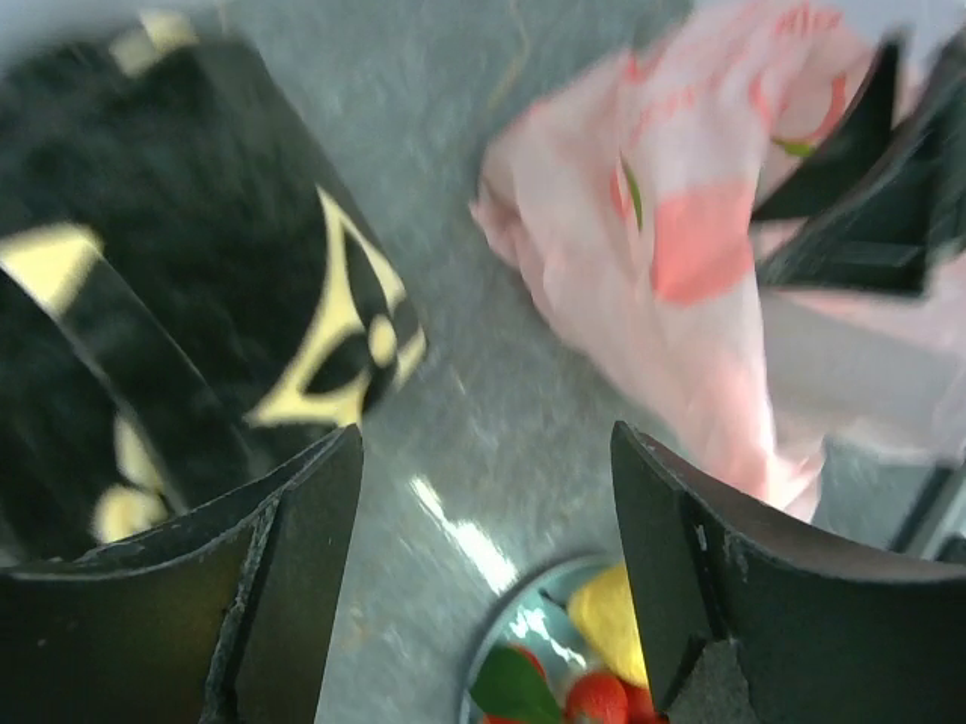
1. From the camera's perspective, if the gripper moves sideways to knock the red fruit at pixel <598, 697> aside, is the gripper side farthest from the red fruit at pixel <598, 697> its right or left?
left
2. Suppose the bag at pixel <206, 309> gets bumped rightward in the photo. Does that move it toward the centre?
yes
